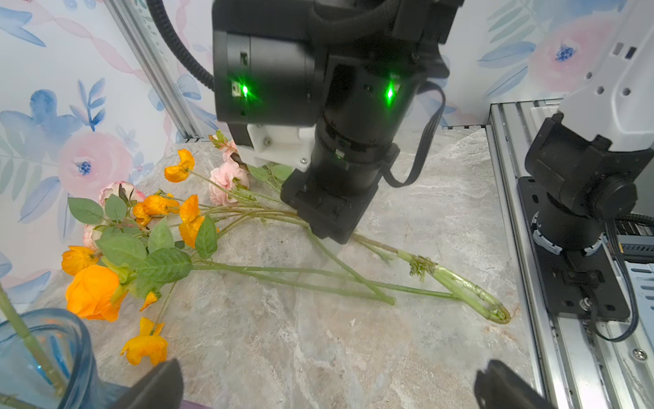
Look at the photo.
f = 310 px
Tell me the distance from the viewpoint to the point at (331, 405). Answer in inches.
12.5
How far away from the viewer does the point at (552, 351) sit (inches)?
12.2
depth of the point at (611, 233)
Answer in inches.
13.9
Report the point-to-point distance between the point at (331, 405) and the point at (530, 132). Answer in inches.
19.9
